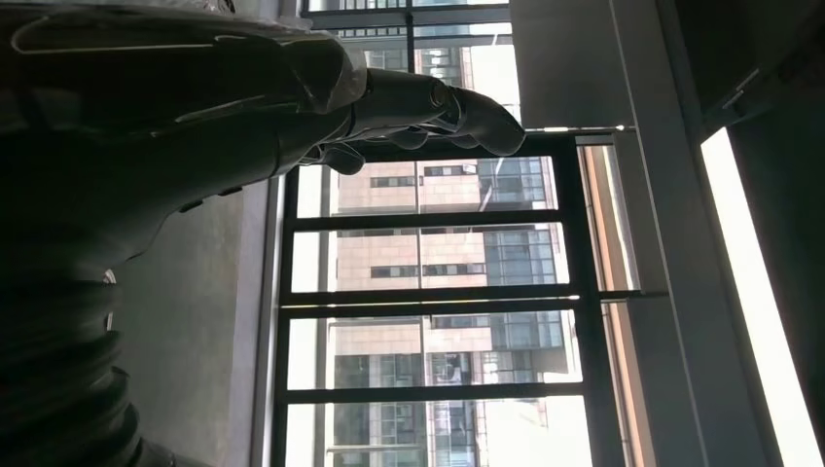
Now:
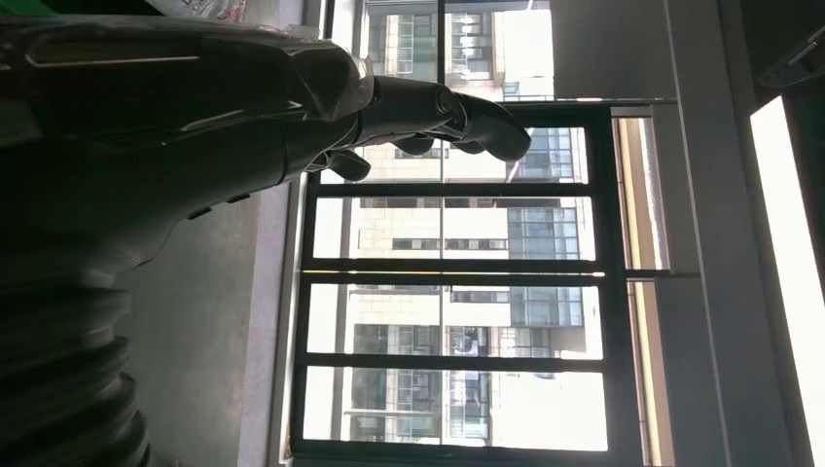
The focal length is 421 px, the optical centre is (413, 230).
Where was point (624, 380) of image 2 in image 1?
[604, 402]
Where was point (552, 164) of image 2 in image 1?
[524, 188]
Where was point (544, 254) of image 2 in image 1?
[521, 276]
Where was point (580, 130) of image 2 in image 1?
[548, 159]
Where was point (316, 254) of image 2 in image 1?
[294, 288]
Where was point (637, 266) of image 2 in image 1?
[610, 287]
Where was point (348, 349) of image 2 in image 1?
[329, 384]
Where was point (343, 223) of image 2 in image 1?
[321, 256]
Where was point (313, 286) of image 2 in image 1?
[292, 321]
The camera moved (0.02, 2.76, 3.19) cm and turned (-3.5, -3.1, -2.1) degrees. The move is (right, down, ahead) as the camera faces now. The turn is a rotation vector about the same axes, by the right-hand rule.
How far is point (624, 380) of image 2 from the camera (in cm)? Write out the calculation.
Same point in image 1: (604, 402)
Lens distortion: small
Without the rotation = (604, 402) rotated by (3.5, 3.1, 2.1) degrees = (621, 384)
Parallax in y = 384 - 380 = 4 px, too small to triangulate
Depth ≈ 239.7 cm
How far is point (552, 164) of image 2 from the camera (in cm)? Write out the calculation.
Same point in image 1: (524, 188)
Lens distortion: small
Without the rotation = (524, 188) rotated by (3.5, 3.1, 2.1) degrees = (552, 166)
Parallax in y = 166 - 164 = 2 px, too small to triangulate
Depth ≈ 273.6 cm
